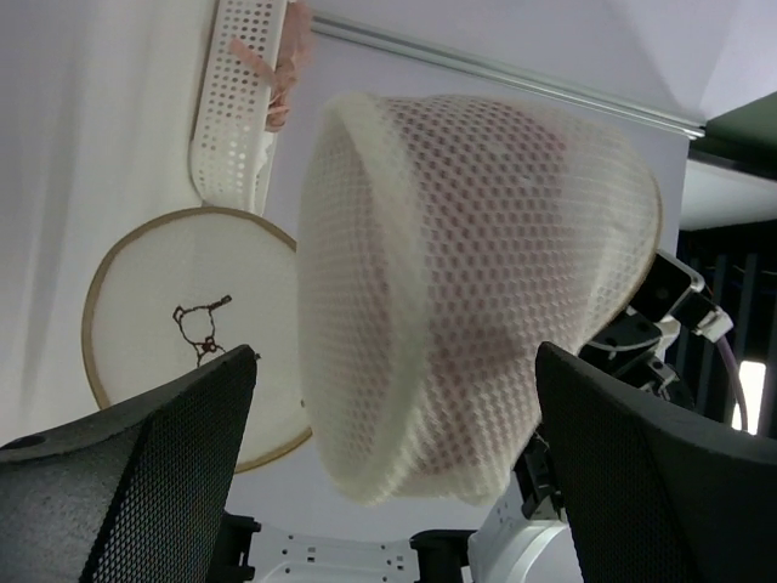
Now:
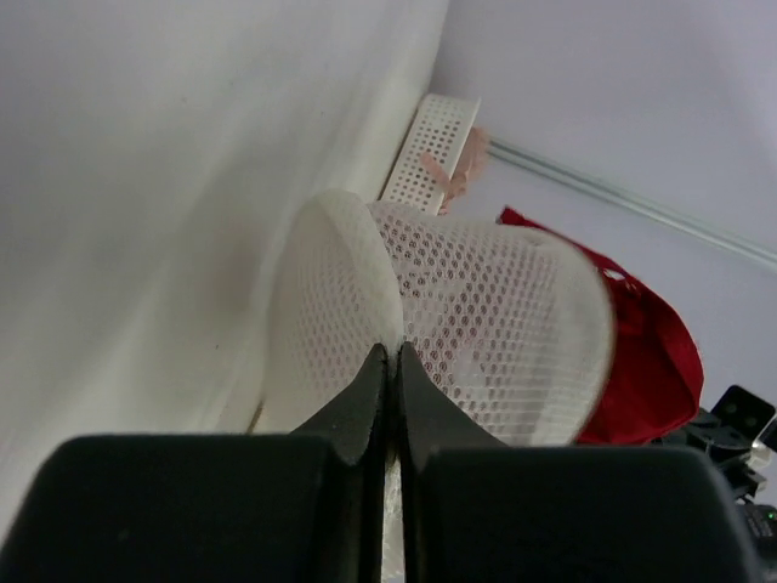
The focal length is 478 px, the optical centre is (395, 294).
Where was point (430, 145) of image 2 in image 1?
[243, 30]
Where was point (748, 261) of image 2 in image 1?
[608, 115]
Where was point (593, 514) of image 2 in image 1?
on the gripper
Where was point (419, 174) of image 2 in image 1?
[237, 68]
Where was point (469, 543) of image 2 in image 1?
on the gripper
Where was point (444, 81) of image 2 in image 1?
out of view
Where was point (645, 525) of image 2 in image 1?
on the gripper
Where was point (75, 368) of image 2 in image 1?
out of view
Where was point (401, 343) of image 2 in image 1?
moved
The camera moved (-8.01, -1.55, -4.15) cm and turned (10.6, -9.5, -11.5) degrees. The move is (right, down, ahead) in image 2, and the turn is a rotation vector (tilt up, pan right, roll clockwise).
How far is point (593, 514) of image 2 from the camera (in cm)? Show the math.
Match in image 1: it moves with the camera, so can't triangulate
Depth ≈ 3.1 cm
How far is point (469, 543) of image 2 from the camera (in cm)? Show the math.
Match in image 1: it moves with the camera, so can't triangulate
Depth ≈ 3.0 cm
